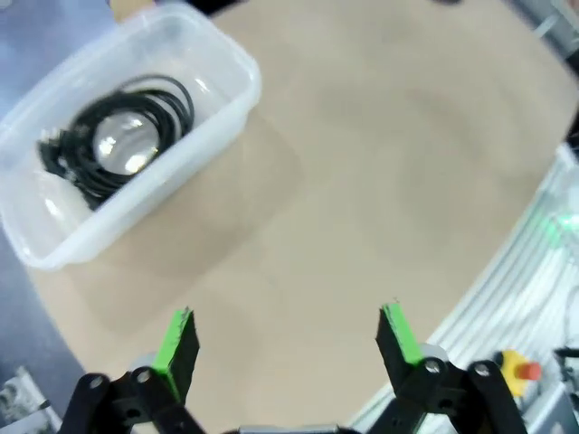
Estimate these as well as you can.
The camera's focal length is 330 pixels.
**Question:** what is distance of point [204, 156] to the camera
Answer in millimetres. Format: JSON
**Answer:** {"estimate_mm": 389}

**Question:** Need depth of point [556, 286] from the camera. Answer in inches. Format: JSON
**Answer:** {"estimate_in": 24}

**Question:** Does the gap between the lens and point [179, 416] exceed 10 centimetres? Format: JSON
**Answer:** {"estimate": false}

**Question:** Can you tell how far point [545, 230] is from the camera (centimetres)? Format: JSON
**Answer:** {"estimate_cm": 62}

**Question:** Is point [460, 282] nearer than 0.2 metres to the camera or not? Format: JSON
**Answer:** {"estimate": false}

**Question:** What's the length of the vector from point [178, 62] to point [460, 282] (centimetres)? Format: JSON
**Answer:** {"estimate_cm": 52}

